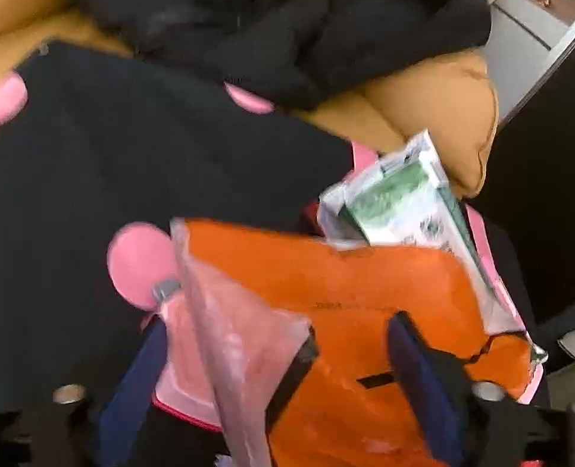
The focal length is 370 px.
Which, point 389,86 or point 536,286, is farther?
point 536,286

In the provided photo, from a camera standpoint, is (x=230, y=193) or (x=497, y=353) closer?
(x=497, y=353)

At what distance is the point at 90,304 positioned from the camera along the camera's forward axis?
14.5cm

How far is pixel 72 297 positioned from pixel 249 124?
17.2 cm

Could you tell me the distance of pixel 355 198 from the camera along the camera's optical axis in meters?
0.228

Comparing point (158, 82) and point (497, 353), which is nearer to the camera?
point (497, 353)

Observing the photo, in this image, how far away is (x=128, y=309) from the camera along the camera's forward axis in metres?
0.154

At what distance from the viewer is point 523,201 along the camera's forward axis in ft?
1.884

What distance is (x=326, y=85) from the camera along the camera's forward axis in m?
0.385

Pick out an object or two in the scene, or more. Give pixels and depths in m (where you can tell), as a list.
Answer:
- orange snack bag [340, 326]
- green-and-white packet [405, 201]: 0.210 m

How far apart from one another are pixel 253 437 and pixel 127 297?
9.9cm

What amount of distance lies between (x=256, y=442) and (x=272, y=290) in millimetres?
49

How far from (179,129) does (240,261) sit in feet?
0.463

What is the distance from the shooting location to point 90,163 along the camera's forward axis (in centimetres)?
18.0

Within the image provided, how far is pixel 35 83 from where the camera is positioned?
18.4 centimetres

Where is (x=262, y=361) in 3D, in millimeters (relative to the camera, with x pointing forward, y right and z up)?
(90, -6, -33)

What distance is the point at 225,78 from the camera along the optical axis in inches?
10.97

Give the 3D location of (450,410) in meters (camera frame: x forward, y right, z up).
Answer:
(0.068, 0.036, -0.039)
